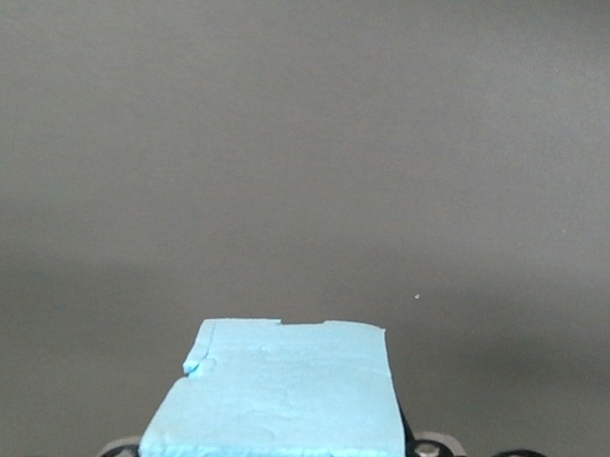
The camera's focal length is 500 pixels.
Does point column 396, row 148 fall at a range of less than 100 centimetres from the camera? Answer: Yes.
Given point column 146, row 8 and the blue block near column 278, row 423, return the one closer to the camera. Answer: It's the blue block near column 278, row 423.
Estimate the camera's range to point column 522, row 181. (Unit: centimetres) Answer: 41.8 centimetres or so.
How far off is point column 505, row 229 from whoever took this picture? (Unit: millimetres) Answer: It's 425 millimetres away.
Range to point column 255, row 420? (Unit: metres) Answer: Point column 255, row 420 sits about 0.122 metres away.
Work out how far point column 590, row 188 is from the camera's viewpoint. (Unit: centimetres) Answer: Point column 590, row 188 sits about 41.9 centimetres away.
